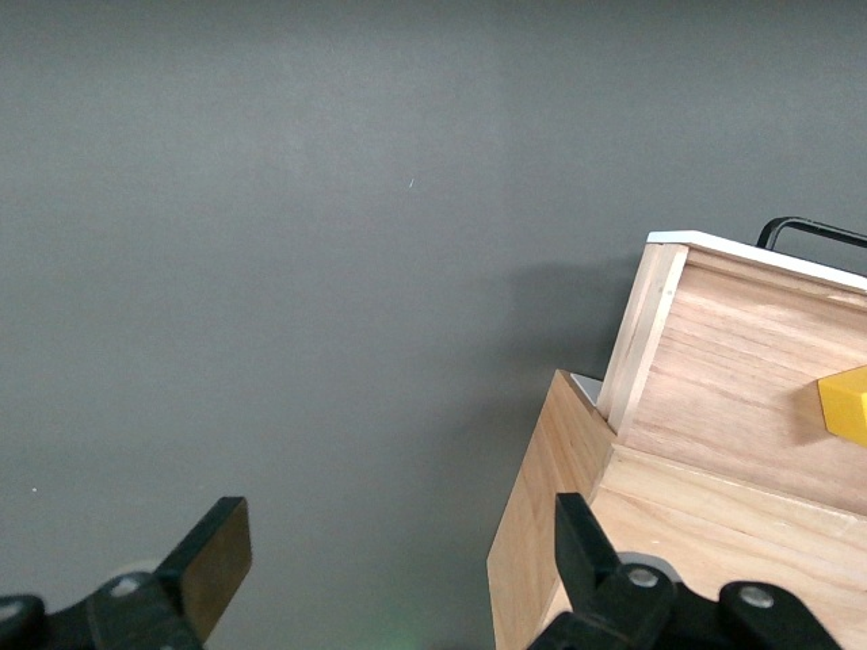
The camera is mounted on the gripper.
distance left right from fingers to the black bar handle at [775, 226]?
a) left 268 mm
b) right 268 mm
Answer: b
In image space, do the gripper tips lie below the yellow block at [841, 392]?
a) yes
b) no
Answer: a
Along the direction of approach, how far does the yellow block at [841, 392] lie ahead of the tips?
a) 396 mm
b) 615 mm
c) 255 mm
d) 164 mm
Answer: c
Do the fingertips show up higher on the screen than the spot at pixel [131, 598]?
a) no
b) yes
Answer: b
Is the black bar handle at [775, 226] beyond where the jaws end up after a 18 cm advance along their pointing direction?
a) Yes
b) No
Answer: a
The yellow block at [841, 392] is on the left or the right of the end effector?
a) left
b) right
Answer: b
